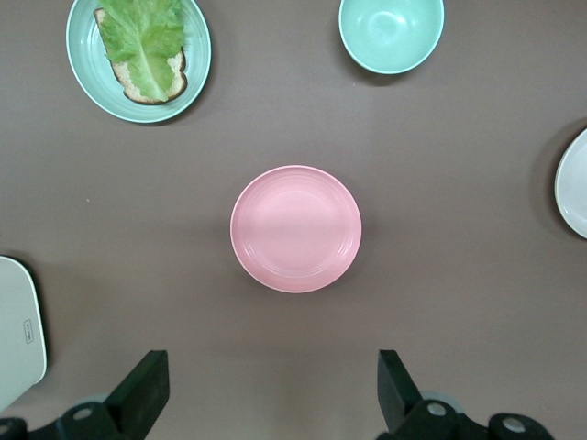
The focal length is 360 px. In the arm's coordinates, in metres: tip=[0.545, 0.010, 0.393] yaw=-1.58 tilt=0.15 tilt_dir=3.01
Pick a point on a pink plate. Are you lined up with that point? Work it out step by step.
Pink plate: pixel (296, 217)
Going straight down, the gripper lands at: (294, 204)
Offset right in the image ~ 0.003 m
Offset up in the image ~ -0.021 m
Image right, in the arm's axes = (cos(yaw), sin(yaw)) = (cos(-1.58), sin(-1.58)) = (-0.009, -1.000)
Image up, in the arm's axes = (-sin(yaw), cos(yaw)) = (1.000, -0.009)
Move = offset right * image right + offset up * image up = 0.003 * (-0.009, -1.000) + (-0.021) * (1.000, -0.009) = (-0.021, -0.003) m
Target = tip + move = (0.545, 0.010) + (-0.021, -0.003) = (0.524, 0.007) m
Distance to move = sqrt((-0.021)**2 + (-0.003)**2) = 0.021 m
Lined up (within 0.02 m)? 0.021 >= 0.02, so no
